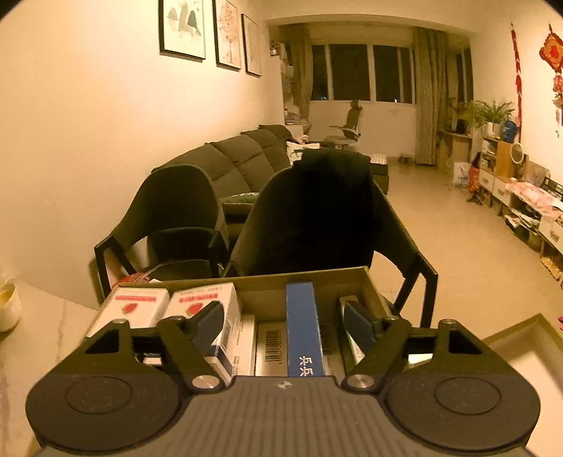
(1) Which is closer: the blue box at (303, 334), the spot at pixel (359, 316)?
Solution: spot at pixel (359, 316)
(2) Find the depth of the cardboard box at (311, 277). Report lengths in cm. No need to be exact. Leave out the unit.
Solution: 22
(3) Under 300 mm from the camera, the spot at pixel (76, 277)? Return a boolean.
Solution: False
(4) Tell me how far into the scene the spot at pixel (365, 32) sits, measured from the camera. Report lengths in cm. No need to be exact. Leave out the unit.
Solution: 314
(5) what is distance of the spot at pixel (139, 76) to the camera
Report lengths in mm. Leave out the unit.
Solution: 894
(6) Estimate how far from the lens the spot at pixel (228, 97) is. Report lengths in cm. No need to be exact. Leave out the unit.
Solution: 185
